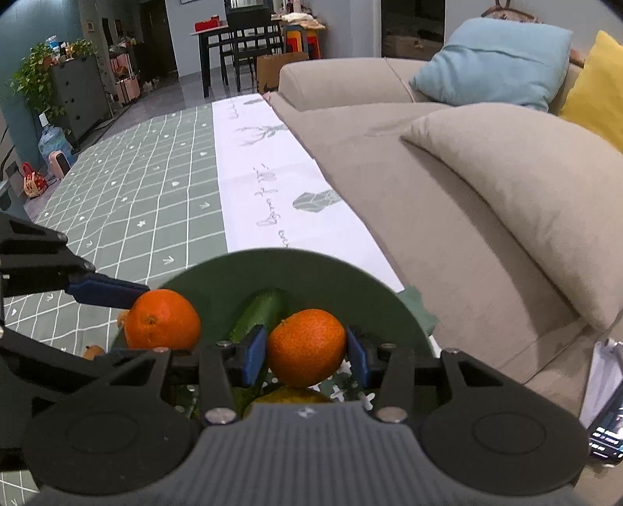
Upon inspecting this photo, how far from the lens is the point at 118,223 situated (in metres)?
0.38

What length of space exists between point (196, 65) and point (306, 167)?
15.425 feet

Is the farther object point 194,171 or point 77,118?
point 77,118

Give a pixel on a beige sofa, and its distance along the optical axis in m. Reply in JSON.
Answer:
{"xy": [428, 202], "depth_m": 0.354}

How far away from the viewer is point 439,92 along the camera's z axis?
0.67 m

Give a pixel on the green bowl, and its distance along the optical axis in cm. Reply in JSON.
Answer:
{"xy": [351, 278], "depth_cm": 18.6}

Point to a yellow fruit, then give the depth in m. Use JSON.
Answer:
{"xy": [288, 395], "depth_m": 0.146}

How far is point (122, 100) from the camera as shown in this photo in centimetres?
308.1

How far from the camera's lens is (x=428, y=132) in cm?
40.1

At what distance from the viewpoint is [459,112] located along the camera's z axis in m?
0.39

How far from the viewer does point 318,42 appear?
88.49 inches

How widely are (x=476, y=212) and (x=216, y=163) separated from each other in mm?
420

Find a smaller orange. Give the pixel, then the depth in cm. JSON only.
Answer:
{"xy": [307, 346], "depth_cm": 12.8}

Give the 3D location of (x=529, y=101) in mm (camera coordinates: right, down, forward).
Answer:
(516, -375, 450)

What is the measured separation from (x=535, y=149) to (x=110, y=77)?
16.883 feet

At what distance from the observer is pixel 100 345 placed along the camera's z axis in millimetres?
236

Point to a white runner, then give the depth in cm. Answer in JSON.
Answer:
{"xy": [253, 187], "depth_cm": 40.6}

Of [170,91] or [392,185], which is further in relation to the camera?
[170,91]

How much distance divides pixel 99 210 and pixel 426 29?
460.3 cm

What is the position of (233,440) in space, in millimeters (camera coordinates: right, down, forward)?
(-14, 33, 45)

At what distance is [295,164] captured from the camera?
1.463ft

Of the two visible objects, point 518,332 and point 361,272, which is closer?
point 361,272
